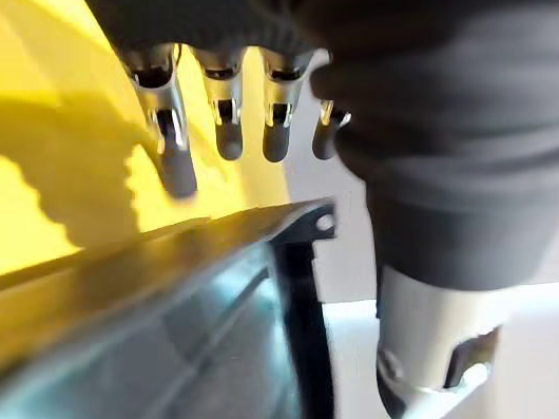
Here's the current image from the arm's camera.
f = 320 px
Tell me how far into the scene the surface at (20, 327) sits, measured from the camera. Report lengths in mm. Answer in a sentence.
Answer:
Seen from the camera, the surface at (20, 327) lies at a depth of 69 millimetres.
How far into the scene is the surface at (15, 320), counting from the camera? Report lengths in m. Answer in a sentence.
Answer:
The camera is separated from the surface at (15, 320) by 0.075 metres.
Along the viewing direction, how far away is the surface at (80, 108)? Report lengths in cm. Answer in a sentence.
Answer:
Along the camera's viewing axis, the surface at (80, 108) is 12.2 centimetres out.
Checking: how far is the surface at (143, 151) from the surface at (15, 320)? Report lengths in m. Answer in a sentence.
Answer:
The actual distance between the surface at (143, 151) and the surface at (15, 320) is close to 0.097 metres.
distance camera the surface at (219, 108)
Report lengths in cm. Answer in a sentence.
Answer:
In camera coordinates, the surface at (219, 108) has a depth of 13.4 centimetres.
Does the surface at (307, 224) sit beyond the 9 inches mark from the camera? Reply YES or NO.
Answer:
NO
